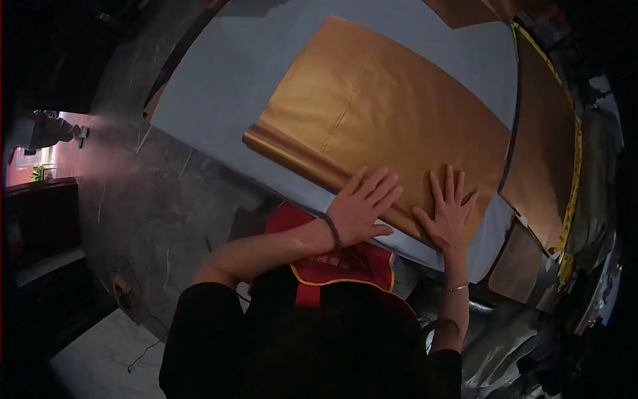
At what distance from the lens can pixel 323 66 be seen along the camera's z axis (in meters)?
0.324

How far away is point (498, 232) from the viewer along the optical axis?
0.345 m

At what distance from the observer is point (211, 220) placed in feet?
3.103

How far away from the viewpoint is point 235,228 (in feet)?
2.015

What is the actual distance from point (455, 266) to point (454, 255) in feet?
0.068

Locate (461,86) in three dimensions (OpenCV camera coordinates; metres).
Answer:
(0.306, -0.243, 0.306)

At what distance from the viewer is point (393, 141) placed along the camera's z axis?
342mm

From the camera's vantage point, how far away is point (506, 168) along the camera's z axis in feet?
1.050

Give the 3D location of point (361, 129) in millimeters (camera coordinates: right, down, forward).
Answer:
(76, -125, 341)

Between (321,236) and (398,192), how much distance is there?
0.149 metres

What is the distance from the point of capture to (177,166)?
88.2 centimetres

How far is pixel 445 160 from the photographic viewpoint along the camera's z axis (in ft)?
1.098

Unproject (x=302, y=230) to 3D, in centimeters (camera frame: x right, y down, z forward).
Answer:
(-2.4, 4.4, 29.7)

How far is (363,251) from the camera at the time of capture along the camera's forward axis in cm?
45.4
